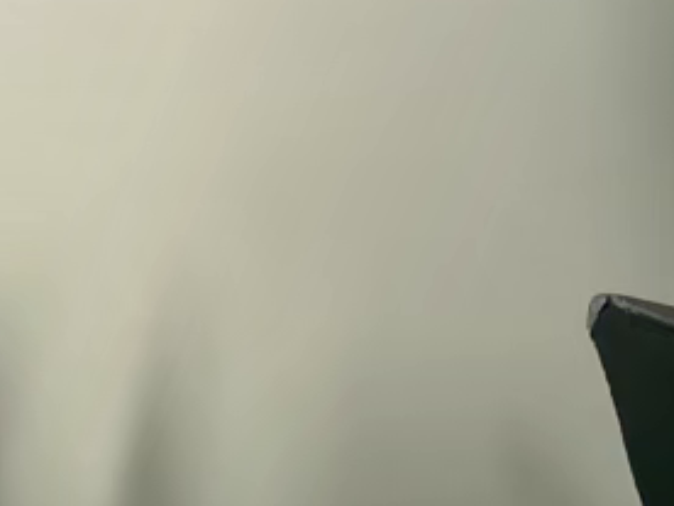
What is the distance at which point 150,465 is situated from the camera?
0.190m

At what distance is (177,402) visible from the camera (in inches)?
7.80

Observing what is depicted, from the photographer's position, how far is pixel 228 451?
0.191m

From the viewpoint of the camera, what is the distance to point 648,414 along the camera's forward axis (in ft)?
0.330

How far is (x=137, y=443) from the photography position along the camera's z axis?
7.58 inches

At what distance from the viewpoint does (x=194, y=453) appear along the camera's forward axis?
0.191 m

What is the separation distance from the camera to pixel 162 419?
0.196 metres
